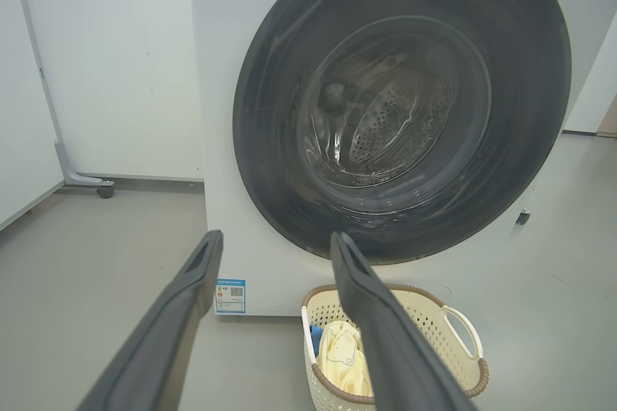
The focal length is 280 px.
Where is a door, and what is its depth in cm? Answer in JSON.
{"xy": [264, 142], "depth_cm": 41.0}
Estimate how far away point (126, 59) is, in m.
0.903
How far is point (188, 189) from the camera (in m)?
1.188
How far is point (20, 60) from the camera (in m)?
0.815
